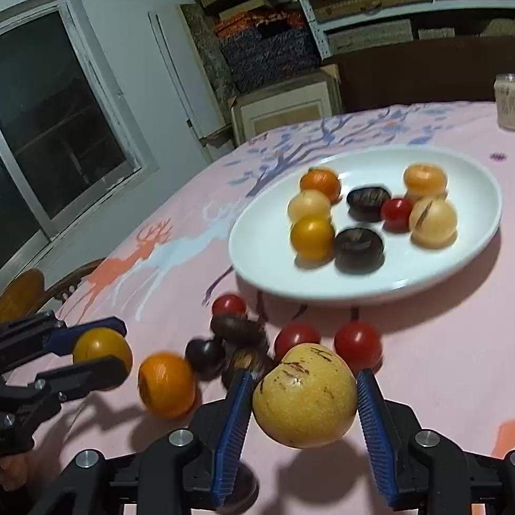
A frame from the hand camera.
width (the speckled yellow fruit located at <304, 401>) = 3.8 cm
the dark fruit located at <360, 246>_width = 3.8 cm
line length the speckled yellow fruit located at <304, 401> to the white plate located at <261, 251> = 22.6 cm
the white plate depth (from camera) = 31.3 cm
